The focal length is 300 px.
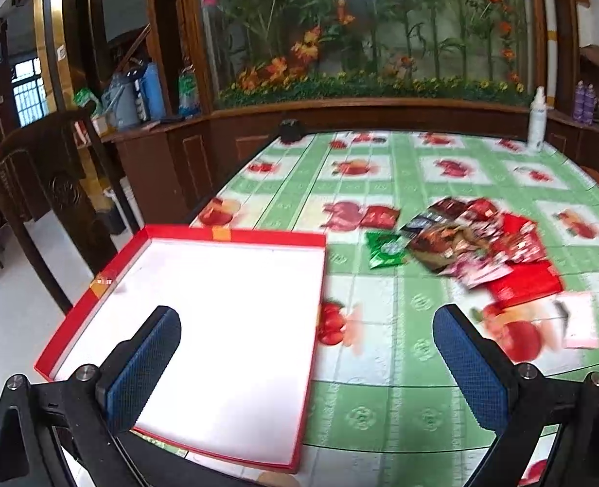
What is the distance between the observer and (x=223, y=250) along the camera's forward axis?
0.398 m

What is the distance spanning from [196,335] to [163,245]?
0.657 feet

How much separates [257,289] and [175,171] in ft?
4.535

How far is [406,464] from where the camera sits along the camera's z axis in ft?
0.513

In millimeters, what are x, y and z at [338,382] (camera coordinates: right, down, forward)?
(31, 115, 228)

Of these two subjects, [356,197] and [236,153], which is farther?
[236,153]

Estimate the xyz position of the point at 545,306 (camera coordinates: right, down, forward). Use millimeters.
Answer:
(251, 72, 227)

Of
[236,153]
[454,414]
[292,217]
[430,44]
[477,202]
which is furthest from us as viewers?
[236,153]

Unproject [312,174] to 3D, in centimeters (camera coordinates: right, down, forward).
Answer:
(2.7, -13.9, 59.5)

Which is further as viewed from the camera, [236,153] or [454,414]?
[236,153]

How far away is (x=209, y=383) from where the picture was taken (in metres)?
0.233

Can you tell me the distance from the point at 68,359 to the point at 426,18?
5.499 feet

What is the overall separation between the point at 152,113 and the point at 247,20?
77.8 centimetres

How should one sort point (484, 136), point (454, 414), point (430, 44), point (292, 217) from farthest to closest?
point (430, 44) → point (484, 136) → point (292, 217) → point (454, 414)

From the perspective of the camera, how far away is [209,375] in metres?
0.241

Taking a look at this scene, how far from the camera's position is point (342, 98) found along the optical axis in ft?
4.404

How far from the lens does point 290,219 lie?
18.21 inches

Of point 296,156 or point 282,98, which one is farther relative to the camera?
point 282,98

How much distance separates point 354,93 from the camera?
132.4 cm

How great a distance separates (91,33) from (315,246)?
2.382 m

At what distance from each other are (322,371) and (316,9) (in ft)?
4.846

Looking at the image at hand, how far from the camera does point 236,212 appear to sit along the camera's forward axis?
0.507 metres

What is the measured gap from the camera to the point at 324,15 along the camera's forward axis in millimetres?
1108
